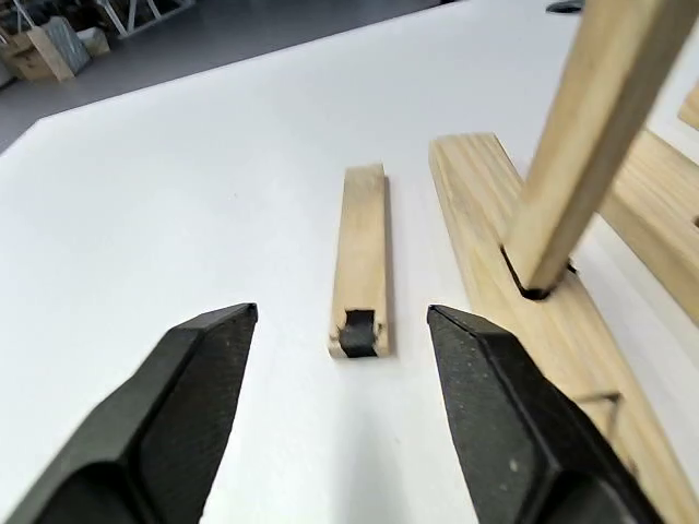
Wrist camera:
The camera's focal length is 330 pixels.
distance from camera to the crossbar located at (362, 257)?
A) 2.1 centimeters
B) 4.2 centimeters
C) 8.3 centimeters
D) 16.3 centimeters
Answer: D
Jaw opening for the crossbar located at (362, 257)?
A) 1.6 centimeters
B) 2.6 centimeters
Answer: B
